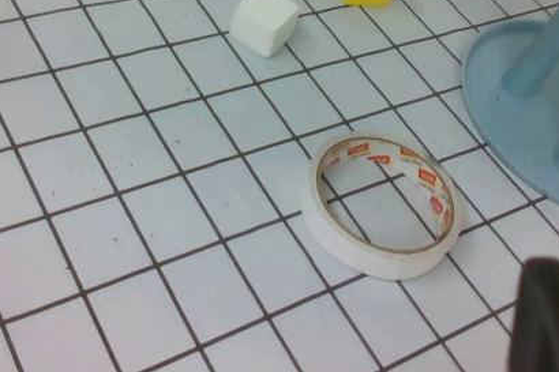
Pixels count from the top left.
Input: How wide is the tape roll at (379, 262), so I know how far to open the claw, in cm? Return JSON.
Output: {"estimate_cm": 8.5}
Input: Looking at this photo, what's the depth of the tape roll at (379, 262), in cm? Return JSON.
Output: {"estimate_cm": 43.0}
